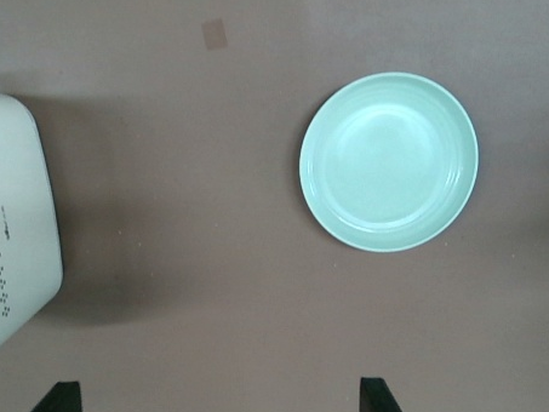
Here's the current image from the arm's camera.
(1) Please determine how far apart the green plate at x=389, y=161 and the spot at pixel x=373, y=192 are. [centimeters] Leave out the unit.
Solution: 3.9
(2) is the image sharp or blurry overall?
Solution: Fairly sharp, slightly grainy
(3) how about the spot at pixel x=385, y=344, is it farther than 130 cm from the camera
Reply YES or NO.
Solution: NO
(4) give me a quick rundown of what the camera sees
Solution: A pale mint-green round plate sits on a plain brownish-grey surface. A white rounded object with small dark markings is cut off by the left edge. Two dark gripper tips poke in along the bottom.
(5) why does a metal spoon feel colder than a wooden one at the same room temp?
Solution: Metal conducts heat away from your hand faster than wood does.
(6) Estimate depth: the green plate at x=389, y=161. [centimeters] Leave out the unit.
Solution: 54.6
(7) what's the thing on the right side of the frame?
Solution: A round plate
